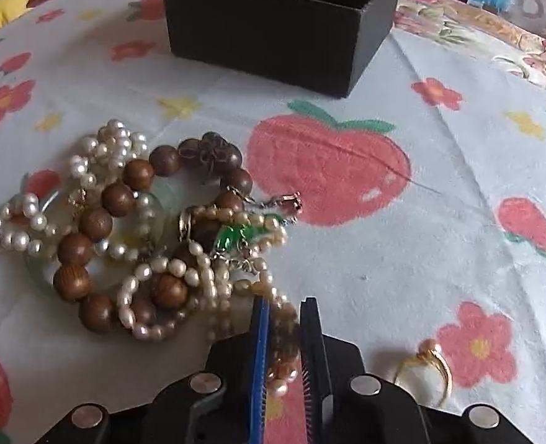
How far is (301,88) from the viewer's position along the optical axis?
0.215 meters

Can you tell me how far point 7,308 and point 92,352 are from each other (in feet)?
0.152

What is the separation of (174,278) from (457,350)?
104 mm

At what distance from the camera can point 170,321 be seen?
12.4 centimetres

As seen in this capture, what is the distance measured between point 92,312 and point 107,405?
32 mm

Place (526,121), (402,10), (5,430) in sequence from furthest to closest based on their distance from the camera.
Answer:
(402,10) → (526,121) → (5,430)

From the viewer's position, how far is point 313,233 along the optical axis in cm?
15.3

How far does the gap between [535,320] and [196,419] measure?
137 millimetres

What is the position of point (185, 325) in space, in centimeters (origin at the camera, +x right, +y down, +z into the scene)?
(-3.0, 3.6, 12.8)

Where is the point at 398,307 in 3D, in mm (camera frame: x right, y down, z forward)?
(46, 31, 133)

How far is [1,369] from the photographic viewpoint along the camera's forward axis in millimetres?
111

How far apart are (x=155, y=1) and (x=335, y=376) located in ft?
1.194

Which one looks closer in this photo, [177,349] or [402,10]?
[177,349]

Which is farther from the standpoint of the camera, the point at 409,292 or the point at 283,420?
the point at 409,292

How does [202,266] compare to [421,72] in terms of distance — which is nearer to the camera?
[202,266]

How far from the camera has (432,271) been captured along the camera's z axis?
143mm

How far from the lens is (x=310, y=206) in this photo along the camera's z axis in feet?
0.530

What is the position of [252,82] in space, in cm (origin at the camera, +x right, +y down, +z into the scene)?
(-1.3, -8.4, 21.9)

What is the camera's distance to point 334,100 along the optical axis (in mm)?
209

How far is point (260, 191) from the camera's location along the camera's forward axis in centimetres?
16.6

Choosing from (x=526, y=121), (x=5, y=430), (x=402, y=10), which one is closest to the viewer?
(x=5, y=430)

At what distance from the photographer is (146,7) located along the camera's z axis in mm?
304

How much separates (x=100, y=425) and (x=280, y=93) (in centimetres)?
19.2
